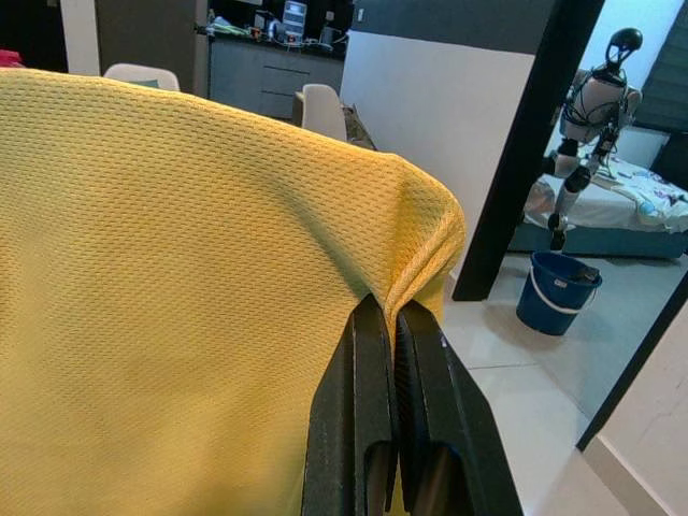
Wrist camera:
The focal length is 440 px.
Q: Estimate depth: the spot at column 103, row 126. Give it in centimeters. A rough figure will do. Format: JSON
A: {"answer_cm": 9}
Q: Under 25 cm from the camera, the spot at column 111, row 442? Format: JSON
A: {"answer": true}
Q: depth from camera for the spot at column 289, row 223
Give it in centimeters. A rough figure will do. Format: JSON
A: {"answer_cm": 10}
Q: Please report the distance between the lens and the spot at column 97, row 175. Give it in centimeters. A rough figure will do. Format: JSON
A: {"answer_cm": 10}
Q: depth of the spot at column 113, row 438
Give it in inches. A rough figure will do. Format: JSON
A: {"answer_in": 5}
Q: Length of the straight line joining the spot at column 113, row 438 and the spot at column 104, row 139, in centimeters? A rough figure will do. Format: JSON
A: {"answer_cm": 8}
